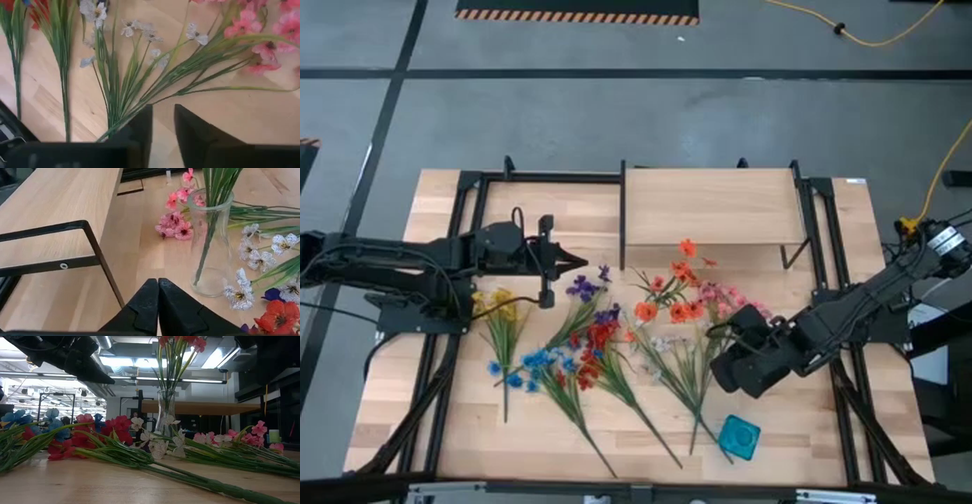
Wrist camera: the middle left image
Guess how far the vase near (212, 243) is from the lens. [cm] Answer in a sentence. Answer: The distance from the camera to the vase near (212, 243) is 25.8 cm.
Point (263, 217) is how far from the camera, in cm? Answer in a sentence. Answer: From the lens, point (263, 217) is about 39.2 cm away.
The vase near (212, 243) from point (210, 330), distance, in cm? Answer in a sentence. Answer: The direct distance between the vase near (212, 243) and point (210, 330) works out to 20.8 cm.
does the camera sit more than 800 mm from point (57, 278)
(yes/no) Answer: No.
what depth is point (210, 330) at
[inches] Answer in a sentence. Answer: Point (210, 330) appears at a camera distance of 2.3 in.
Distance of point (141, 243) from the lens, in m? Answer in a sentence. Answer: In camera coordinates, point (141, 243) has a depth of 0.424 m.
